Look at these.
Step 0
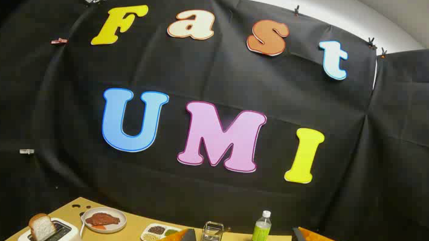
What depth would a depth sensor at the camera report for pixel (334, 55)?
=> Around 34.6 inches.
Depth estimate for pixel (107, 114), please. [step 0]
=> Depth: 33.7 inches.
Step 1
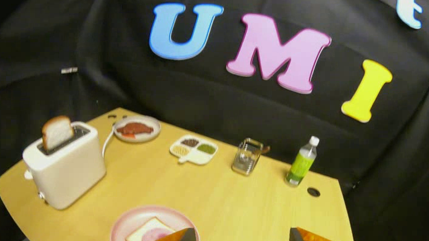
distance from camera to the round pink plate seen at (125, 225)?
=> 13.7 inches.
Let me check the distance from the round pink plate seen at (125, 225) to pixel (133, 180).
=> It's about 7.6 inches.
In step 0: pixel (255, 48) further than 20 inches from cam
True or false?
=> True
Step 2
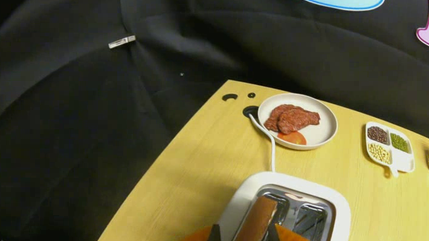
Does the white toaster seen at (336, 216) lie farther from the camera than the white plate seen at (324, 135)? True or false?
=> False
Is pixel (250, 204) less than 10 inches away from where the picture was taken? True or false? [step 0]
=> False
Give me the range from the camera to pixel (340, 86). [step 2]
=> Roughly 20.3 inches.
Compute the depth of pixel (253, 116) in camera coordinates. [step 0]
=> 33.4 inches.
